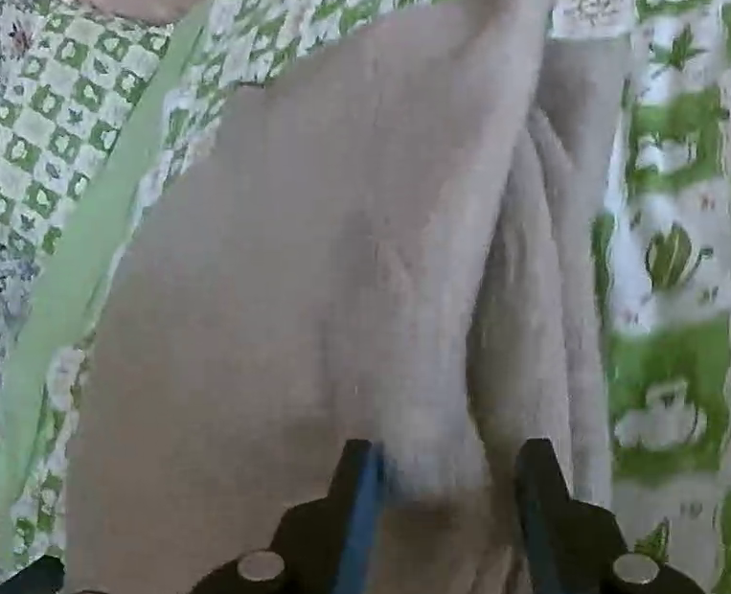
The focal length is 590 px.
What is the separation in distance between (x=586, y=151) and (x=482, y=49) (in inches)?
1.94

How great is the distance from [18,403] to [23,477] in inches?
4.14

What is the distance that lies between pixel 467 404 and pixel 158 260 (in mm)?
174

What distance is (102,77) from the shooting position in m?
0.672

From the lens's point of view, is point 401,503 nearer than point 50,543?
Yes

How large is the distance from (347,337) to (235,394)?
50 mm

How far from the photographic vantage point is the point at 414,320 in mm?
129

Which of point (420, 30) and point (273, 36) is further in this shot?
point (273, 36)

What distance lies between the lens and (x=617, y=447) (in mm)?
147

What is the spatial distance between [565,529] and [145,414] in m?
0.168

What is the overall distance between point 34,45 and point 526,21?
0.756 m

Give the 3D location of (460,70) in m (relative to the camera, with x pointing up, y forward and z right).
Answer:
(0.071, 0.172, 0.028)

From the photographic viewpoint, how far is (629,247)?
17.4 centimetres

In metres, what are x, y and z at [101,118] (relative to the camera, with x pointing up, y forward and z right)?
(0.224, 0.675, -0.341)

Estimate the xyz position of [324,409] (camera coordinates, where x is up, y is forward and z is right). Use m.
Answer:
(-0.028, 0.148, -0.011)

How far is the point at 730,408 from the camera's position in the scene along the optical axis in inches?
4.79

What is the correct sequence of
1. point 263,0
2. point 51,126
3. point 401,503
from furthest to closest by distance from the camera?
point 51,126 > point 263,0 > point 401,503

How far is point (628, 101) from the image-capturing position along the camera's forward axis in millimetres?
201

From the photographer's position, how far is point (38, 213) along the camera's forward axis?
0.662 m

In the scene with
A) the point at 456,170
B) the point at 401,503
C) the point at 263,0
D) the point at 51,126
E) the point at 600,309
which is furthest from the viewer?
the point at 51,126

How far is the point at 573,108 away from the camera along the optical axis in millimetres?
195

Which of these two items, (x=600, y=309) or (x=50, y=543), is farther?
(x=50, y=543)

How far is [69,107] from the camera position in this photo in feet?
2.174
